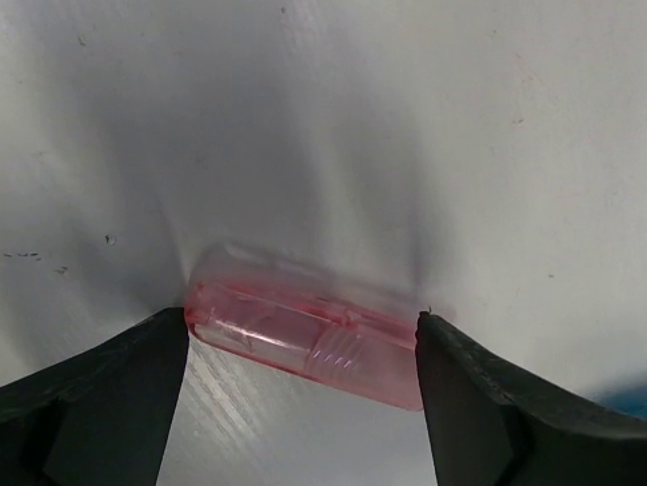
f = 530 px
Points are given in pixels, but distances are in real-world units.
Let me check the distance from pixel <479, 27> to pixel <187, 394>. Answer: 12.9 cm
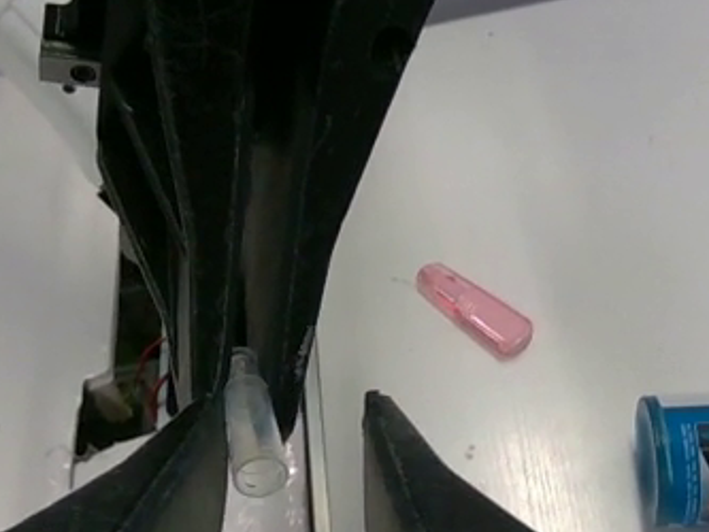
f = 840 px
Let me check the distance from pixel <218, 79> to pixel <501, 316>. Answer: 38.9 cm
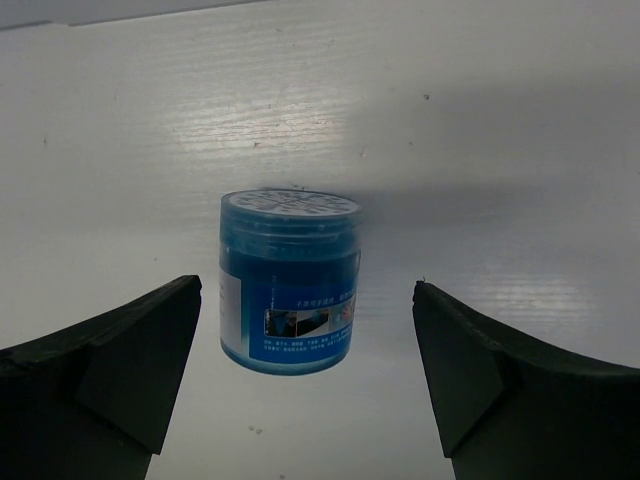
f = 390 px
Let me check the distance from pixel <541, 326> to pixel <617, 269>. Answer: 4.7 cm
